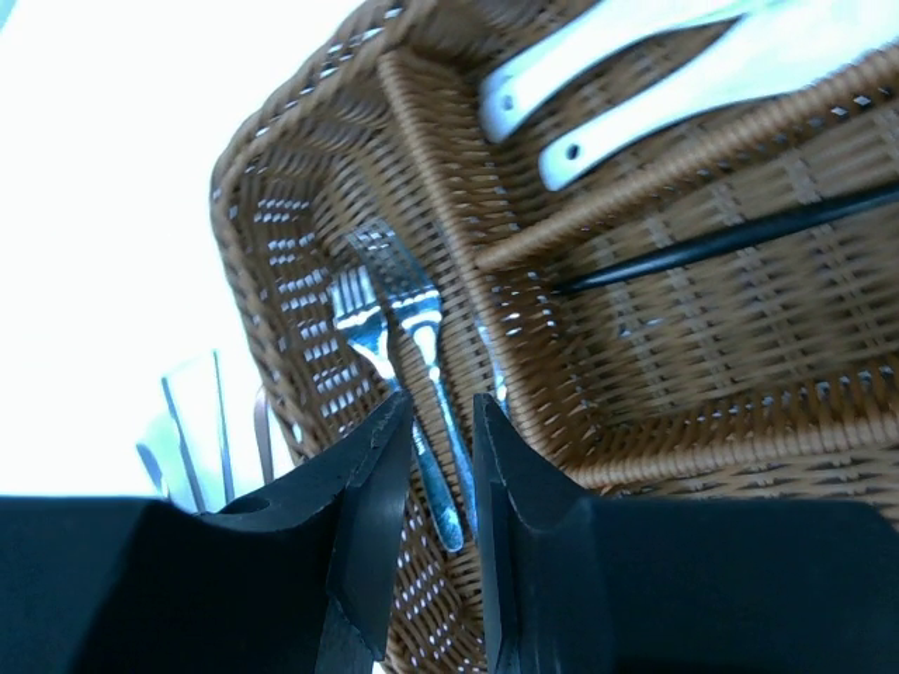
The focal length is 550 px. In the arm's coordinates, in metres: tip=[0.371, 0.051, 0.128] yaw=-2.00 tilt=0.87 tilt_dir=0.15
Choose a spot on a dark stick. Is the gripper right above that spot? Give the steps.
Dark stick: pixel (731, 239)
Spot straight below the gripper: (541, 360)
Gap right in the image ≈ 0.055 m
Gap up in the image ≈ 0.044 m
Image right, in the arm's axes = (cos(yaw), sin(yaw)) = (cos(-2.00), sin(-2.00)) = (-0.416, -0.909)
Image up, in the arm's axes = (-sin(yaw), cos(yaw)) = (0.909, -0.416)
Move = gap right · image right + gap up · image up = 0.055 · (-0.416, -0.909) + 0.044 · (0.909, -0.416) = (0.017, -0.068) m
New position = tip + move = (0.371, 0.051) + (0.017, -0.068) = (0.388, -0.017) m
Distance to move = √(0.017² + (-0.068)²) = 0.070 m
Lined up (within 0.02 m)? 0.070 ≥ 0.02, so no
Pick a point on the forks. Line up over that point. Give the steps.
Forks: pixel (401, 302)
Spot straight below the gripper: (541, 360)
Gap right in the image ≈ -0.091 m
Gap up in the image ≈ 0.012 m
Image right, in the arm's axes = (cos(yaw), sin(yaw)) = (cos(-2.00), sin(-2.00)) = (-0.416, -0.909)
Image up, in the arm's axes = (-sin(yaw), cos(yaw)) = (0.909, -0.416)
Move = gap right · image right + gap up · image up = -0.091 · (-0.416, -0.909) + 0.012 · (0.909, -0.416) = (0.049, 0.078) m
New position = tip + move = (0.371, 0.051) + (0.049, 0.078) = (0.420, 0.129) m
Distance to move = √(0.049² + 0.078²) = 0.092 m
Lined up before moving (within 0.02 m)? 0.092 ≥ 0.02, so no
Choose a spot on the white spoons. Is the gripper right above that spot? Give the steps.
White spoons: pixel (652, 115)
Spot straight below the gripper: (541, 360)
Gap right in the image ≈ 0.026 m
Gap up in the image ≈ 0.087 m
Image right, in the arm's axes = (cos(yaw), sin(yaw)) = (cos(-2.00), sin(-2.00)) = (-0.416, -0.909)
Image up, in the arm's axes = (-sin(yaw), cos(yaw)) = (0.909, -0.416)
Move = gap right · image right + gap up · image up = 0.026 · (-0.416, -0.909) + 0.087 · (0.909, -0.416) = (0.068, -0.060) m
New position = tip + move = (0.371, 0.051) + (0.068, -0.060) = (0.439, -0.009) m
Distance to move = √(0.068² + (-0.060)²) = 0.091 m
Lined up (within 0.02 m)? 0.091 ≥ 0.02, so no
